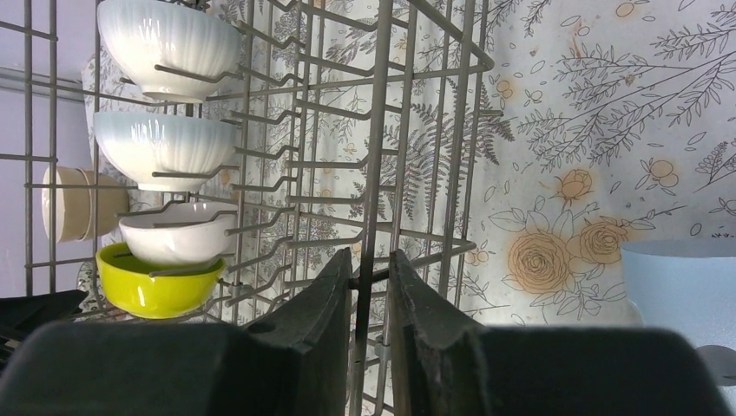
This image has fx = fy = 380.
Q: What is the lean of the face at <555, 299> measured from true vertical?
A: 90°.
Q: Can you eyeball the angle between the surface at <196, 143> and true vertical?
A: 14°.
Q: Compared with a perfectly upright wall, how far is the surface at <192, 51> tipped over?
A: 15°.
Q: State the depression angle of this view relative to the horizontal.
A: 54°.
